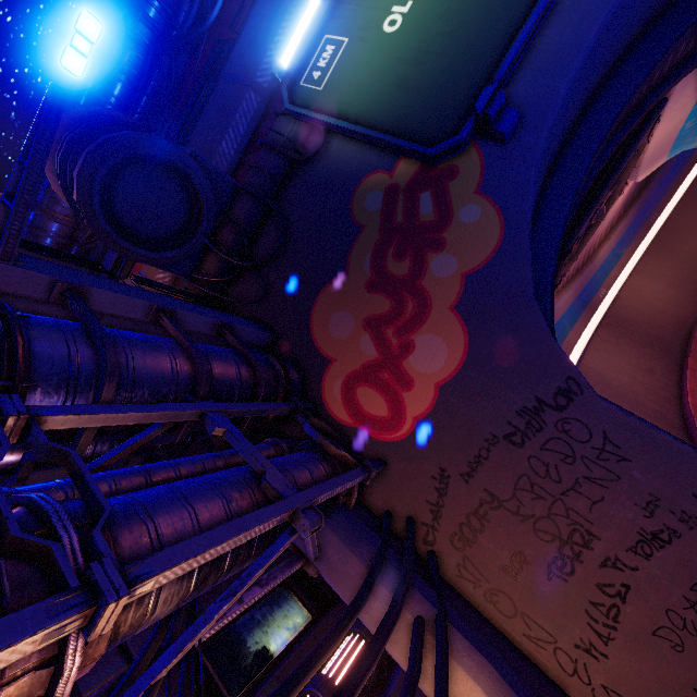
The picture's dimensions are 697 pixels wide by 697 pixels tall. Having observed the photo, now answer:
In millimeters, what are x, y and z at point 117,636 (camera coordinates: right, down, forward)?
(-2067, 2573, 3113)

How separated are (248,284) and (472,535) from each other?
8406 mm

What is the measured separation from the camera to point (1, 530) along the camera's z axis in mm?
2604

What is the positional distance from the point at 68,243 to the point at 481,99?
34107mm

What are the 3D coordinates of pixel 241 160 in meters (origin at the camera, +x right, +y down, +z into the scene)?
(-4.32, -7.56, 14.02)

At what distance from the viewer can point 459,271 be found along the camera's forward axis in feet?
24.9

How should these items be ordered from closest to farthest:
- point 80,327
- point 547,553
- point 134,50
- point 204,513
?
point 204,513 < point 80,327 < point 547,553 < point 134,50

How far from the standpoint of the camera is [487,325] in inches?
283

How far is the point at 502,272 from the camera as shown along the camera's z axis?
7.19 meters

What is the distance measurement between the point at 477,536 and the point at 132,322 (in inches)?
300

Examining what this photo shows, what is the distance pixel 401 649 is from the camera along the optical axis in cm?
553

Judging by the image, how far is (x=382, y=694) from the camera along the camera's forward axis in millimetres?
7824

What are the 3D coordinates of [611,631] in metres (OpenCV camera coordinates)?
(4.32, 4.65, 5.73)

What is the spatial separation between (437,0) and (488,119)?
3.49m

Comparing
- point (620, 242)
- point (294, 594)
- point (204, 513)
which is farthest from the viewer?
point (620, 242)

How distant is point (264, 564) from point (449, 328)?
5517 mm

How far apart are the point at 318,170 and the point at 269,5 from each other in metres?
9.57

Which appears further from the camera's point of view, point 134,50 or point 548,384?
point 134,50

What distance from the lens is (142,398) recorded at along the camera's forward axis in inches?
200

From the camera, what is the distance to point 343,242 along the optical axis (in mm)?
8977

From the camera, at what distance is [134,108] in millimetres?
28734

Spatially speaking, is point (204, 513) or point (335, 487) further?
point (335, 487)

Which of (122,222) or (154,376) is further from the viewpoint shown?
(122,222)
